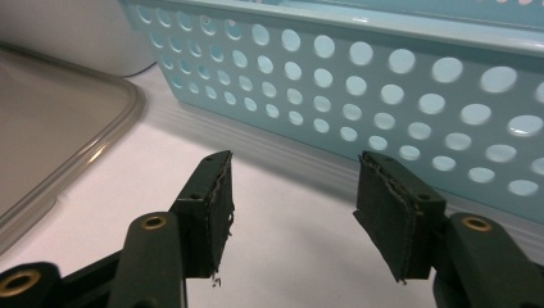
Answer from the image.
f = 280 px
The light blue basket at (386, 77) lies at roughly 10.8cm from the camera.
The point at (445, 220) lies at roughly 6.8cm from the camera.
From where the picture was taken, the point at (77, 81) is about 24.0cm away.
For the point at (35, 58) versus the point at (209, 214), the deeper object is the point at (35, 58).
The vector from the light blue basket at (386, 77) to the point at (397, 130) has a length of 2.8cm.
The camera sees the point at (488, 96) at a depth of 9.4cm.
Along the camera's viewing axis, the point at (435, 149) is 12.2cm out.
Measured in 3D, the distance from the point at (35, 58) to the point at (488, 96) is 36.3cm.
